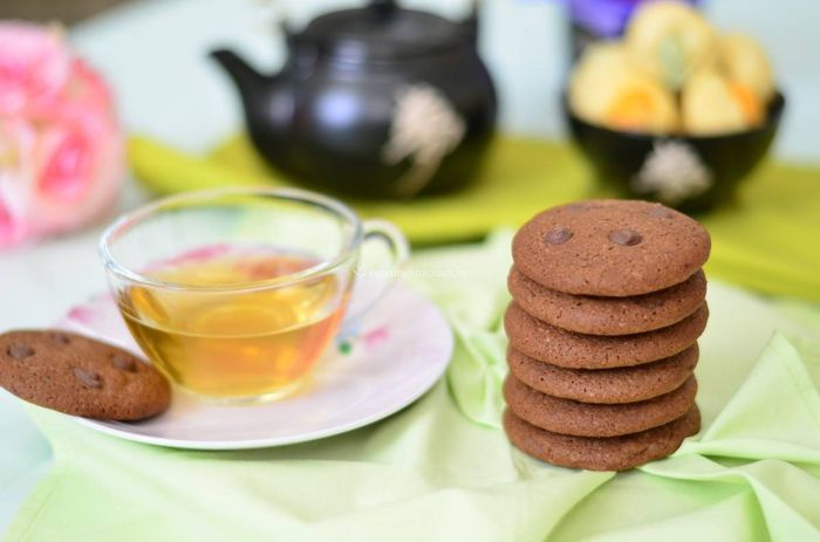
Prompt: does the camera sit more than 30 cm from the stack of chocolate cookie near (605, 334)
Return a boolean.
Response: True

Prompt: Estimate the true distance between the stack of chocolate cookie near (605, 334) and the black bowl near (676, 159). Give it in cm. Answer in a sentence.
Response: The 3D distance between the stack of chocolate cookie near (605, 334) and the black bowl near (676, 159) comes to 24.3 cm.

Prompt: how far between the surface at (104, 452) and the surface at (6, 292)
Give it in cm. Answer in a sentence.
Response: The distance separating the surface at (104, 452) and the surface at (6, 292) is roughly 19.8 cm.

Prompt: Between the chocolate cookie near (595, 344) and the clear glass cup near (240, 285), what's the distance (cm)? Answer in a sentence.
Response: The Euclidean distance from the chocolate cookie near (595, 344) to the clear glass cup near (240, 285) measures 13.2 cm.

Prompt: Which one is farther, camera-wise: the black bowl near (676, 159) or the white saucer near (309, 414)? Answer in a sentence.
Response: Of the black bowl near (676, 159) and the white saucer near (309, 414), the one sitting further away is the black bowl.

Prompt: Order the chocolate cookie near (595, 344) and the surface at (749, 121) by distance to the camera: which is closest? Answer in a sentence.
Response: Out of the chocolate cookie near (595, 344) and the surface at (749, 121), closest to the camera is the chocolate cookie near (595, 344).

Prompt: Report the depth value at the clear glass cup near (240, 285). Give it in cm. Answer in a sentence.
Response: The distance between the lens and the clear glass cup near (240, 285) is 59.9 cm.

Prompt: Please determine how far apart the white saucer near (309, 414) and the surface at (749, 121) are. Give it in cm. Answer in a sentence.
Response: Measured point to point, the white saucer near (309, 414) and the surface at (749, 121) are 29.2 cm apart.

